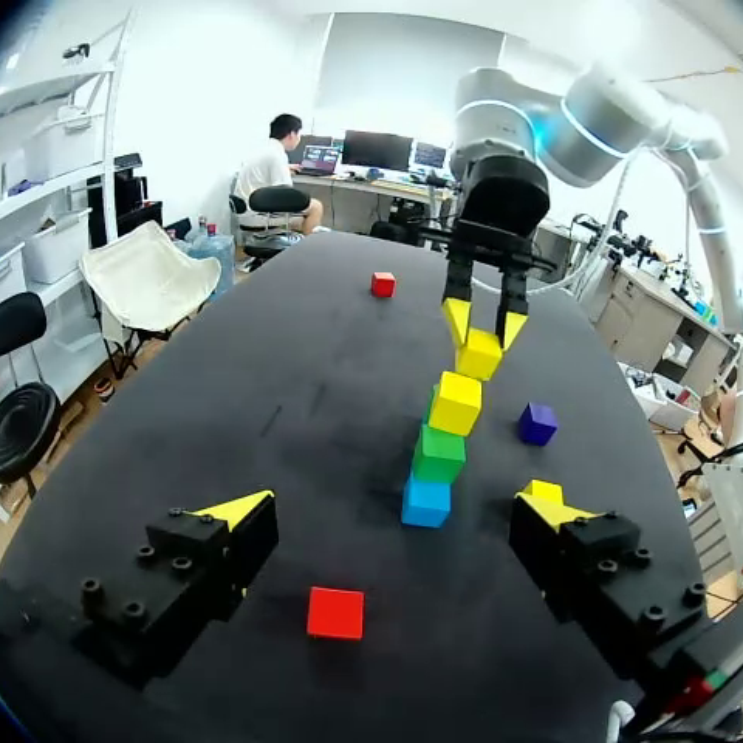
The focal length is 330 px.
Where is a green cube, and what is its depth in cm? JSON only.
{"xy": [441, 455], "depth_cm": 21.5}
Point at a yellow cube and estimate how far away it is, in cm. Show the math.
Position in the image: (455, 410)
Edges: (449, 430), (465, 377)
Size in pixels = sqrt((465 - 449)^2 + (430 - 377)^2) = 55 px
Physical size ≈ 4.0 cm
Depth = focal length * physical size / size in pixels = 330 * 4.0 / 55 = 24.0 cm
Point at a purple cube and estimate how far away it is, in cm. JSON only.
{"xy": [537, 424], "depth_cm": 30.5}
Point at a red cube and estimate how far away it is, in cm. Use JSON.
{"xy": [335, 610], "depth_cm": 14.9}
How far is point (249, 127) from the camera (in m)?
2.038
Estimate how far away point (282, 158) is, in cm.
175.1
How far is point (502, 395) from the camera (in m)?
0.377
